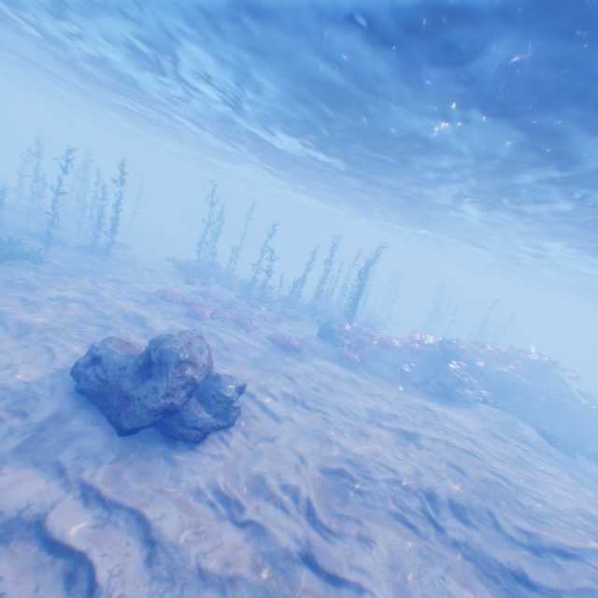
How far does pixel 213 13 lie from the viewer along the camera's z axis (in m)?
10.2

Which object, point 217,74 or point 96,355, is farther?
point 217,74

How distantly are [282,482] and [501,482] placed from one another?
24.9ft

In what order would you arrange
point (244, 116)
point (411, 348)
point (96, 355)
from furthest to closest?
1. point (411, 348)
2. point (244, 116)
3. point (96, 355)

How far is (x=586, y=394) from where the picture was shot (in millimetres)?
24328

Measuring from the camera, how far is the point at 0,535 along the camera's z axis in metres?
5.27

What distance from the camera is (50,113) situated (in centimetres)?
5562

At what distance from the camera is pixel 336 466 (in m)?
9.55

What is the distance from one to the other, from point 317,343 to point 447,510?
1318cm

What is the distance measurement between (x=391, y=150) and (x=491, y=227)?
13312 mm

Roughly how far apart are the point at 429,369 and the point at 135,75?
28232 mm

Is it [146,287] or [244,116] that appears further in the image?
[146,287]

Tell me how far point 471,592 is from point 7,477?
10260 mm

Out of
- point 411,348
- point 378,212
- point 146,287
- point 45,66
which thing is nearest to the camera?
point 146,287

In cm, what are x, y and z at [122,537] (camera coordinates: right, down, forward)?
(-345, 468, 586)

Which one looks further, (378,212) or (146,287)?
(378,212)

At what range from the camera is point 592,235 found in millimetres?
17844

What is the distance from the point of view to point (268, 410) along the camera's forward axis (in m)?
11.7

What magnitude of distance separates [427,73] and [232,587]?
13982 millimetres

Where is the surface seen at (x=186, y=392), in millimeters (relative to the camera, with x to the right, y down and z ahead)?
(-3389, 2827, 9000)

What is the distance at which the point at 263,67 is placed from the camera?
41.0 feet

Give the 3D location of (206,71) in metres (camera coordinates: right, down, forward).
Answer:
(-4.53, -11.21, 14.73)

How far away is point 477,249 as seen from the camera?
35969mm
